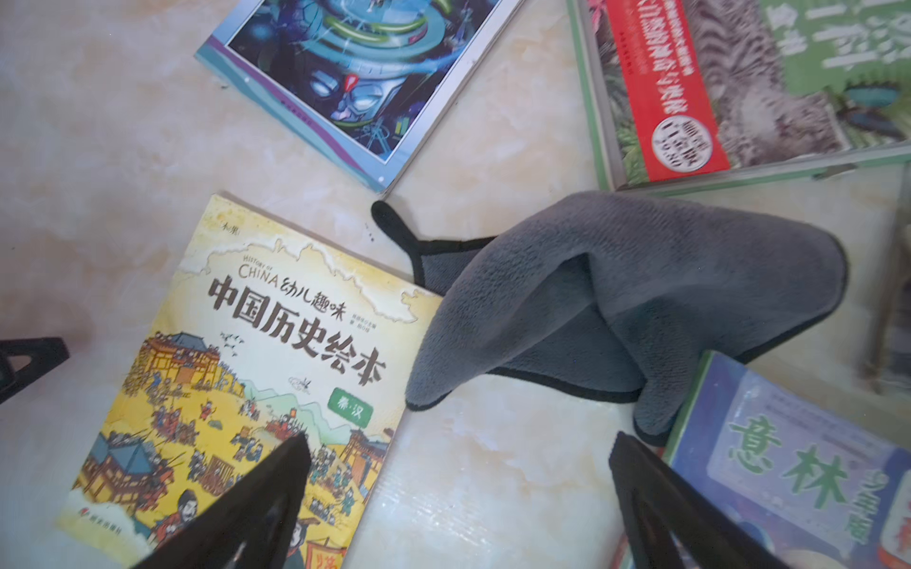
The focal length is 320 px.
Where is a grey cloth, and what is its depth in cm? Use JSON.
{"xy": [586, 330], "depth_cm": 21.5}
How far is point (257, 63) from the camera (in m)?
0.25
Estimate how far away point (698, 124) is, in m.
0.20
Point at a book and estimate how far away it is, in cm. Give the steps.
Location: (280, 346)
Edge pixels: (133, 362), (378, 474)
Size in the image = sqrt((378 - 133)^2 + (474 - 362)^2) = 269 px
Real size: about 19.3 cm
Distance = focal length * real size / size in the image = 320 * 19.3 / 269 = 23.0 cm
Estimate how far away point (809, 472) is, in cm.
18.1
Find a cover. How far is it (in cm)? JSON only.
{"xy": [356, 69], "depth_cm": 24.3}
